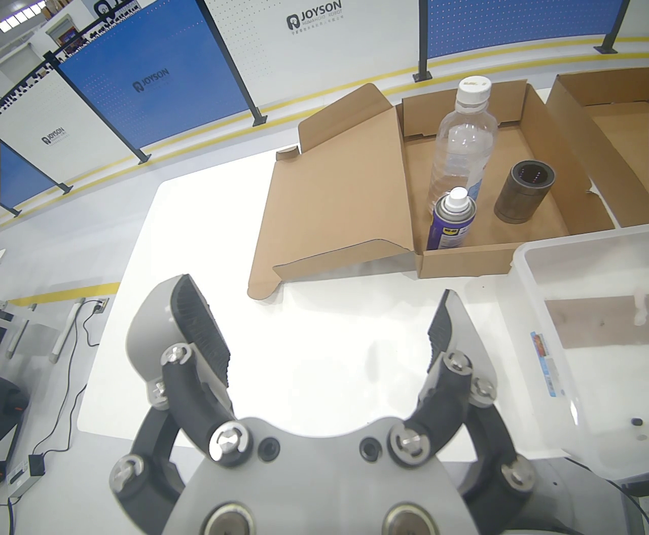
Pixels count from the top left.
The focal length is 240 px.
Input: how wide would u say the dark metal cylinder @ (524,192) is
A. 2 inches
B. 3 inches
Output: A.
Input: distance the dark metal cylinder @ (524,192) and the blue spray can @ (452,220)
A. 21 inches
B. 10 inches
C. 44 inches
D. 5 inches
Output: D.
Input: Where along the depth axis is the blue spray can @ (452,220), counting from the camera?
A. 17 inches
B. 6 inches
C. 10 inches
Output: C.
Input: Please report the distance between the lens and the dark metal cylinder @ (524,192).
A. 11 inches
B. 6 inches
C. 22 inches
D. 45 inches
Output: A.
